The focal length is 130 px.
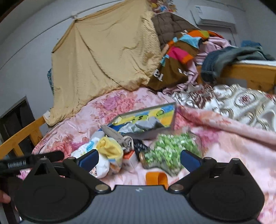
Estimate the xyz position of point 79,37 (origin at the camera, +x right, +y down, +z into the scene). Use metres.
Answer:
(-0.672, -0.911, 1.084)

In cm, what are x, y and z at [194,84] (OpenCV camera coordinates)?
(31.8, -20.6, 67.7)

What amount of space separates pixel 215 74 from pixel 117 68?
0.858 m

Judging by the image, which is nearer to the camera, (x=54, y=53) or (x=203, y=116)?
(x=203, y=116)

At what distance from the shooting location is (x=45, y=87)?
4.132 ft

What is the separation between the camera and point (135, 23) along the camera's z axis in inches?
42.04

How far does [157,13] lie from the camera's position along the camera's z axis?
88.5 cm

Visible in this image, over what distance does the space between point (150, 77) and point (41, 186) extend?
0.963 metres

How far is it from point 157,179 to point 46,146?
50.5 centimetres

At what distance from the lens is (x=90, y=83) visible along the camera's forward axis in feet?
3.397

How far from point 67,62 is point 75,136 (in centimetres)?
98.4

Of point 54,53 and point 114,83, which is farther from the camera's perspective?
point 54,53

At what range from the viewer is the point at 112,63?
3.606 feet

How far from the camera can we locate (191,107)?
51.4 centimetres

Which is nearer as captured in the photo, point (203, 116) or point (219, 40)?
point (203, 116)

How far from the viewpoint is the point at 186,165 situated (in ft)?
0.360

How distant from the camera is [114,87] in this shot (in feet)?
3.215
